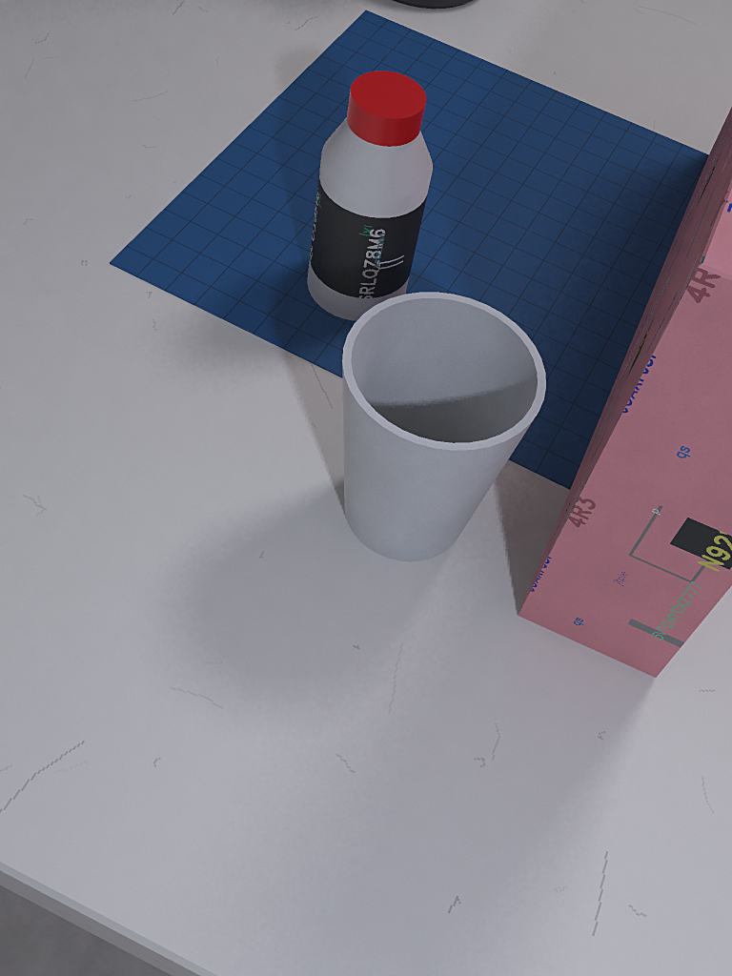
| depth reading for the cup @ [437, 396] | 16.6 inches |
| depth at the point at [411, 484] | 14.7 inches |
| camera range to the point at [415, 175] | 17.3 inches |
